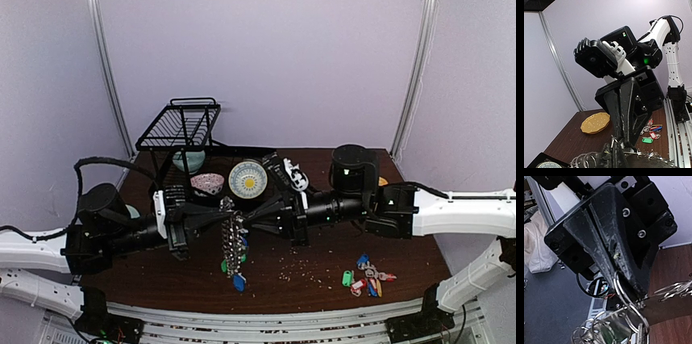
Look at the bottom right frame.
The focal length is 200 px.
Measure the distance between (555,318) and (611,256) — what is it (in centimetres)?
49.0

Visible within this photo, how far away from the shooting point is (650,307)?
98mm

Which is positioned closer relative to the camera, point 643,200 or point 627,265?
point 627,265

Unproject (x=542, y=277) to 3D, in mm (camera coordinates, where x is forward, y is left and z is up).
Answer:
(723, 244, -66)

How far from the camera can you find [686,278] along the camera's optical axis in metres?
0.511

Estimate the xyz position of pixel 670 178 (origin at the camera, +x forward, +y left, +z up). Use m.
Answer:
(0.577, -0.193, 0.256)

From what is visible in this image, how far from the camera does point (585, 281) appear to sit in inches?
24.98

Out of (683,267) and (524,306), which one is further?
(524,306)

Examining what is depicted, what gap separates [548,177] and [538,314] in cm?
52.4

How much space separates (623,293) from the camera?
0.096m

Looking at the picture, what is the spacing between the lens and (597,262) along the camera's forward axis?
109 millimetres

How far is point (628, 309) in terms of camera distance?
0.099 meters

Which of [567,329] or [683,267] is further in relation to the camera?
[683,267]

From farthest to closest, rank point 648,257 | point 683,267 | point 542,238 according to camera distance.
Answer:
point 542,238 → point 683,267 → point 648,257

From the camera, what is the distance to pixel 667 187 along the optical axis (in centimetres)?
59.6

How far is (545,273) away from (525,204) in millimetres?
750

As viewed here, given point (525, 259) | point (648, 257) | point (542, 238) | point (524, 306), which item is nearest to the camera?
point (648, 257)

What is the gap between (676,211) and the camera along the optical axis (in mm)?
634

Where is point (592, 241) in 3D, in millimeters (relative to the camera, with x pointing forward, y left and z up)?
(119, 9, 11)

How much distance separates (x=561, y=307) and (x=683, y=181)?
1.760 feet

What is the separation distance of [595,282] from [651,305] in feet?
1.714

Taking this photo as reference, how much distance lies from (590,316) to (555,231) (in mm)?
397

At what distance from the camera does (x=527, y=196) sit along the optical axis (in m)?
1.144
